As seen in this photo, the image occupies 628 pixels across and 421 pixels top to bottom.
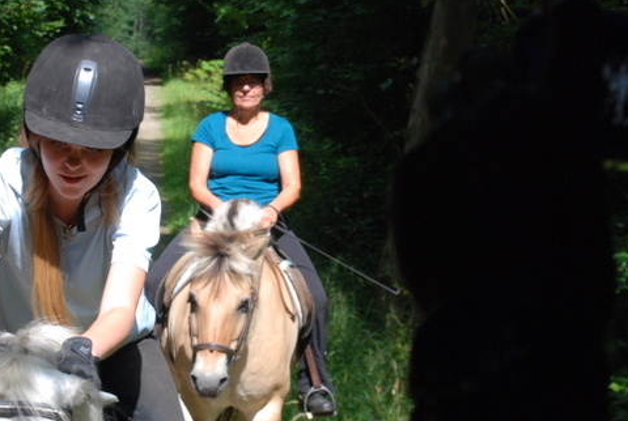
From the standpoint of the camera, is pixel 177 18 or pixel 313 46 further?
pixel 177 18

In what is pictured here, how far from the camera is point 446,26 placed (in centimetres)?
780

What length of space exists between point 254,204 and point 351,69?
20.0 feet

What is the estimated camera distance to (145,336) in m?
3.44

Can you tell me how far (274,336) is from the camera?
19.0 feet

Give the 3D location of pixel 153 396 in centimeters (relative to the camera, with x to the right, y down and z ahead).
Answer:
(-55, 64, 330)

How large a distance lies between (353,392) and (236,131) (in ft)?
7.33

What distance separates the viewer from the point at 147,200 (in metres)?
3.29

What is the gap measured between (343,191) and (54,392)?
980 centimetres

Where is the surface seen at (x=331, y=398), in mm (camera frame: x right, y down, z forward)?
(109, 1196, 6180)

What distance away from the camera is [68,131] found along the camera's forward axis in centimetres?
291

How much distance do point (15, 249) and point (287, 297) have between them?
9.70ft

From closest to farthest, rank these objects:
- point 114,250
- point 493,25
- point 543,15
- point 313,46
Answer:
point 543,15
point 114,250
point 493,25
point 313,46

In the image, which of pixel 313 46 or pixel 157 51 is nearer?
pixel 313 46

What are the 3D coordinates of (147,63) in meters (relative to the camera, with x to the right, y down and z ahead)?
(-7.56, -6.67, 43.32)

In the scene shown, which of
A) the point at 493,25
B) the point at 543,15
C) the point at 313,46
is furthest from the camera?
the point at 313,46

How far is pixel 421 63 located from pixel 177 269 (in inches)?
148

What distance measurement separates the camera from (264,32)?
17.4 m

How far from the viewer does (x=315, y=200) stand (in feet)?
40.3

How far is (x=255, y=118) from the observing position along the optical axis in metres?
6.69

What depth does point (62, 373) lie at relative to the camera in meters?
2.41

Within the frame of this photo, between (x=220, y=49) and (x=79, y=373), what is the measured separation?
28719mm
